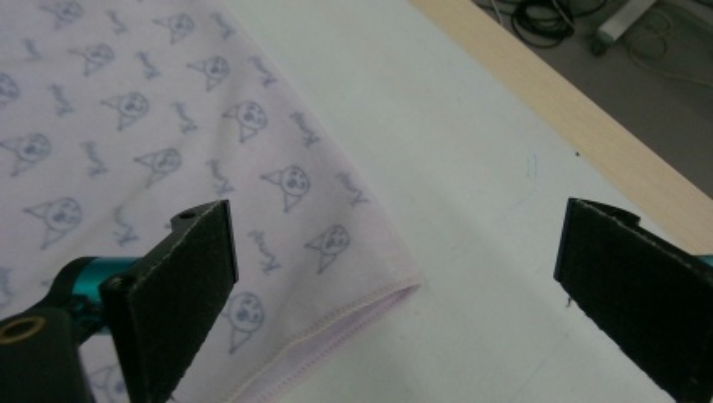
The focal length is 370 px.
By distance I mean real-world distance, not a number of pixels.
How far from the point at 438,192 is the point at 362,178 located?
0.162 feet

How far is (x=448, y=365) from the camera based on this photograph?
7.59 inches

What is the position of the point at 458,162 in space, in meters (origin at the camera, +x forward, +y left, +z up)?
(0.246, -0.069, 0.026)

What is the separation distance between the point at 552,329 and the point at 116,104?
0.30 metres

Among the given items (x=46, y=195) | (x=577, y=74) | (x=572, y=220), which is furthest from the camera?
(x=577, y=74)

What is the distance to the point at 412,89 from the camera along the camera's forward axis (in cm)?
26.9

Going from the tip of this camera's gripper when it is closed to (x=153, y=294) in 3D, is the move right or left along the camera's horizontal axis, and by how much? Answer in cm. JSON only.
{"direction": "left", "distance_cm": 4.5}

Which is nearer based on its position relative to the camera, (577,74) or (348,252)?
(348,252)

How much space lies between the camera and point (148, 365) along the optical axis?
6.2 centimetres

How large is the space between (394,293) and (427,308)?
0.067 feet

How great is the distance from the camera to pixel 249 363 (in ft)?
0.61

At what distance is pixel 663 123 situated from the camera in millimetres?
1130

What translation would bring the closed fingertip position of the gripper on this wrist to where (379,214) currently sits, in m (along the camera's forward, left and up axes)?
(0.112, -0.005, -0.001)

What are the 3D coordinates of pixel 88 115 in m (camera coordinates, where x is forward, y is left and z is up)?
(0.234, 0.173, 0.056)

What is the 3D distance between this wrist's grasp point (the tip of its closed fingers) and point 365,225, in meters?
0.11

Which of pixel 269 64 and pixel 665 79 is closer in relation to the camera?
pixel 269 64

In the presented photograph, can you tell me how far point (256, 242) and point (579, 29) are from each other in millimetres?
1501

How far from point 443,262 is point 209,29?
0.24 meters

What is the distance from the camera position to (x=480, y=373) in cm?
19.2

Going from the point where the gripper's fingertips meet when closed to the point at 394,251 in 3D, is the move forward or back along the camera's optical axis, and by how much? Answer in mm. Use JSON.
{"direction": "forward", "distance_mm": 104}

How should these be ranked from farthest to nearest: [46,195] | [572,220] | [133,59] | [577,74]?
1. [577,74]
2. [133,59]
3. [46,195]
4. [572,220]

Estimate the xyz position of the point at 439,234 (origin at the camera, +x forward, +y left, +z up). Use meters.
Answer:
(0.223, -0.051, -0.020)

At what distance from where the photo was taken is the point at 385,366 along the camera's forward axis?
0.623 ft

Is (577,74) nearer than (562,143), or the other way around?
(562,143)

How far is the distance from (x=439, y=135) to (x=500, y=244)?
8.4cm

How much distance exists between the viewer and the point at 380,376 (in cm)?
18.8

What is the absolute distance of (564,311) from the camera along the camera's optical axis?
0.687 feet
